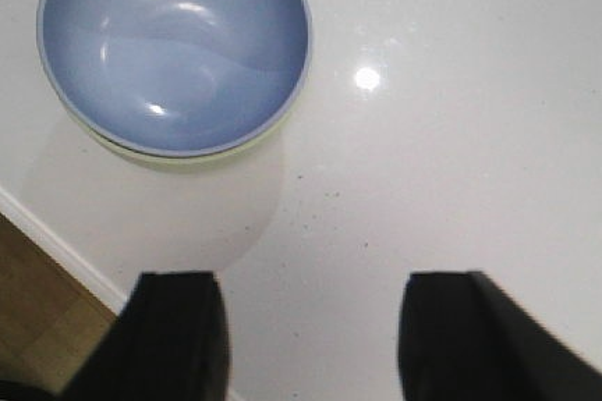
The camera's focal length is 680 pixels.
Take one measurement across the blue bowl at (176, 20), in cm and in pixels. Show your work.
Physical size ≈ 13.3 cm
Opposite edges: (38, 34), (308, 34)
Apparent size = 308 - 38 = 270 px
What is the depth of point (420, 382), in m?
0.099
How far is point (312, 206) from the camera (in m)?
0.384
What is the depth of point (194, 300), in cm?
10.1
